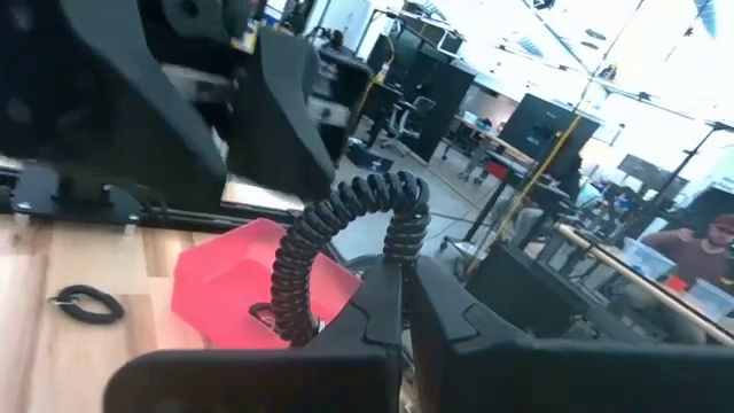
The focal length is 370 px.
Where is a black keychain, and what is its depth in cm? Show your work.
Pixel: (64, 299)
Opposite edges: (61, 291), (117, 319)
Size in pixels = sqrt((117 - 61)^2 + (319 - 291)^2) = 63 px
Physical size: about 6.0 cm
Distance from the camera = focal length * physical size / size in pixels = 370 * 6.0 / 63 = 35.2 cm
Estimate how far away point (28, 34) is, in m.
0.092
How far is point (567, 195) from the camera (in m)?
2.804
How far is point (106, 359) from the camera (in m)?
0.334
